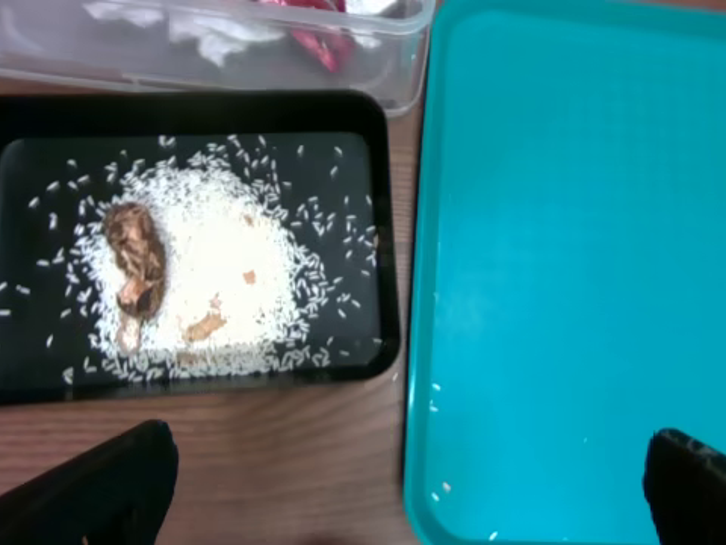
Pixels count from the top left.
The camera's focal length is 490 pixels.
Query: How far forward, along the gripper's axis, is the rice grains @ (x=217, y=258) from the tips of the jaws? Give it in centimetres. No need to be exact. Tell me briefly.
Result: Around 22 cm to go.
Query: In this wrist-cam shot, is the rice grains @ (x=217, y=258) on the left or the right side of the fingers? Tell me briefly.
Result: That's left.
